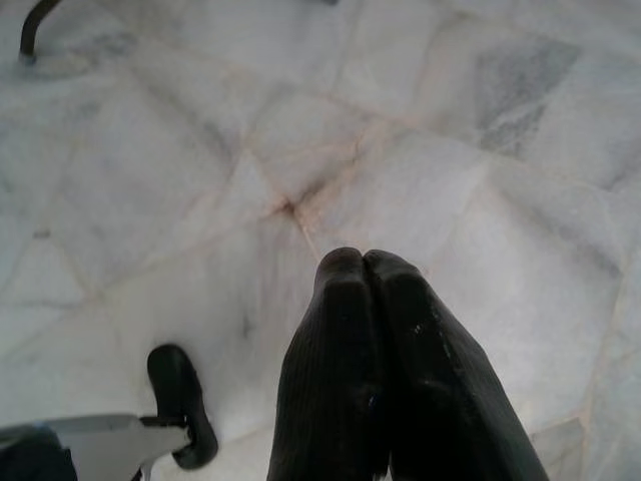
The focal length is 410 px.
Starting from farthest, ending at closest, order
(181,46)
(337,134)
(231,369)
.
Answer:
1. (181,46)
2. (337,134)
3. (231,369)

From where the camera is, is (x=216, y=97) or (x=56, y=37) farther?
(x=56, y=37)

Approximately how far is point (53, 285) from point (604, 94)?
1.03 m

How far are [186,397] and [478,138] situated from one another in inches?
25.09

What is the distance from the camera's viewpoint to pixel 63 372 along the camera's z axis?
0.67 m

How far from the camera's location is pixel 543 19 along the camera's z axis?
30.37 inches

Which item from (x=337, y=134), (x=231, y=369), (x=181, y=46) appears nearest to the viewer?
(x=231, y=369)

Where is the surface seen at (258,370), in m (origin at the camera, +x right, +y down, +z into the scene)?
(-0.099, 0.211, 0.644)

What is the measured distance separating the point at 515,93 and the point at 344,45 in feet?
1.06

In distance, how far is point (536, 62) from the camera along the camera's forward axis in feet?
2.42

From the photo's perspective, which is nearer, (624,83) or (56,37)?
(624,83)

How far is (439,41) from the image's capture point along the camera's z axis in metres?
0.75

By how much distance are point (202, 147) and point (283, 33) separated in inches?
11.00

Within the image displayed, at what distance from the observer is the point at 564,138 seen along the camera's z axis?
2.275ft

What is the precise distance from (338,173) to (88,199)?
1.488 ft

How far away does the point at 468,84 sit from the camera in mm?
725

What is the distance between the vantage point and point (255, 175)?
71.1cm

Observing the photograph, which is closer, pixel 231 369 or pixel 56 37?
pixel 231 369

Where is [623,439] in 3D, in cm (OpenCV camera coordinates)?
(45.0, 30.0, 60.2)

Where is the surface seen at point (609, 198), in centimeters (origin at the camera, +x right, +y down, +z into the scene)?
(48.0, -6.5, 66.7)

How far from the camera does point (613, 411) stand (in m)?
0.61

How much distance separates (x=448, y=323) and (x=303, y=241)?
0.62 meters

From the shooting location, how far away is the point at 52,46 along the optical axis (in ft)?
2.79
